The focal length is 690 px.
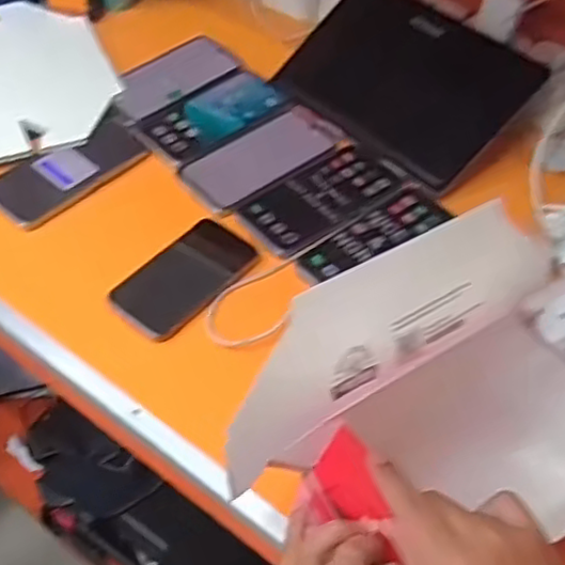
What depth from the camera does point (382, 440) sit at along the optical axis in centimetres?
54.1

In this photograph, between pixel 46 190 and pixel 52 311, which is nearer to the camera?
pixel 52 311

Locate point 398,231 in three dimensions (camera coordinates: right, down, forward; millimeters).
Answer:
(109, -44, 725)

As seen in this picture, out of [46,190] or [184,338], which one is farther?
[46,190]

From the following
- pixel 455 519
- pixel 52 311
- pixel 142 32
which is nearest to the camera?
pixel 455 519

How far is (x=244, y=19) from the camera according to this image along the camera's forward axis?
0.97 meters

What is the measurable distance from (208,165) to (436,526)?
19.80 inches

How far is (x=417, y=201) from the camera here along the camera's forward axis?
74.5 centimetres

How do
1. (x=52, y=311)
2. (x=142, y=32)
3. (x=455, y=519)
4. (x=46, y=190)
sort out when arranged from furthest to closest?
(x=142, y=32) → (x=46, y=190) → (x=52, y=311) → (x=455, y=519)

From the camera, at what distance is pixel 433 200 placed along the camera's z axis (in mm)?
747

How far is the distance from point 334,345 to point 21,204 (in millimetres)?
415

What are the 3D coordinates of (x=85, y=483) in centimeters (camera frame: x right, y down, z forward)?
(-30.5, 30.8, 101.0)

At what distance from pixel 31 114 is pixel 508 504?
2.101 feet

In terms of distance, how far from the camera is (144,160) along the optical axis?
75.6cm

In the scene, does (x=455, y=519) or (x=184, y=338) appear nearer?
(x=455, y=519)

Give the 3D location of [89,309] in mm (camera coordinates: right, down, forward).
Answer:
(-177, 24, 622)

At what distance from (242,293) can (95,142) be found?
0.814ft

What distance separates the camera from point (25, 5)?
0.91 metres

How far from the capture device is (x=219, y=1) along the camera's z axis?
0.97 m

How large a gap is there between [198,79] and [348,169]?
8.53 inches

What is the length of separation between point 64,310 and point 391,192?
351mm

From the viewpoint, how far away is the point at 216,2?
971 millimetres

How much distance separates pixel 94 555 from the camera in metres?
1.05
